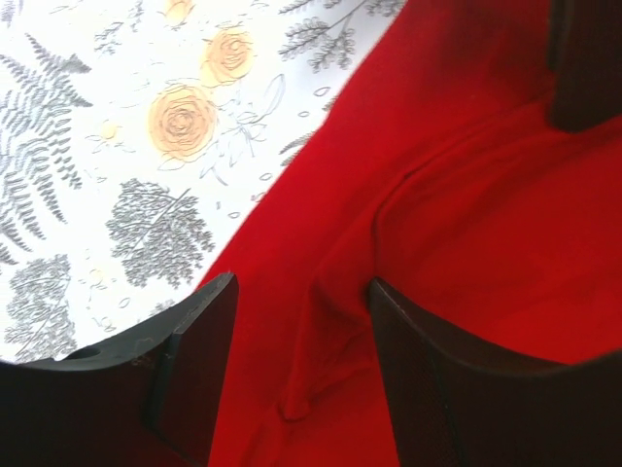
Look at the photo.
Input: I'd like the distance from the camera to pixel (x=489, y=224). Use cm.
Output: 15.5 cm.
Input: Find the distance between pixel (x=22, y=194) and the camera. Use cm.
Output: 21.9 cm.
Input: Need depth of pixel (x=431, y=186) from the camera. Use cm.
Output: 15.5 cm.
Input: Not the pixel distance, the real one: how far is pixel (x=63, y=107) from pixel (x=22, y=194), in cm?
Output: 5.6 cm.
Input: What is the Euclidean distance between pixel (x=365, y=237) and pixel (x=224, y=125), in cm?
Output: 9.1 cm.
Input: pixel (x=380, y=246) vs pixel (x=63, y=107), which is further away
Output: Pixel (x=63, y=107).
